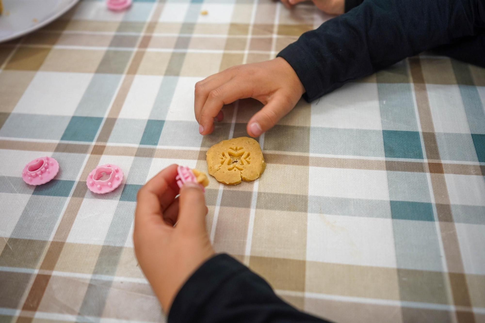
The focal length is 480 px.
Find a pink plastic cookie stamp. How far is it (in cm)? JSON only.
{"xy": [40, 170], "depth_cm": 41.9}
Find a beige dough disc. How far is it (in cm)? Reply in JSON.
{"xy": [235, 160], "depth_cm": 41.8}
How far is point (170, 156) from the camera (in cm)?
43.0
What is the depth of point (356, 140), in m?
0.427
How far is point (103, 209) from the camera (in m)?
0.401
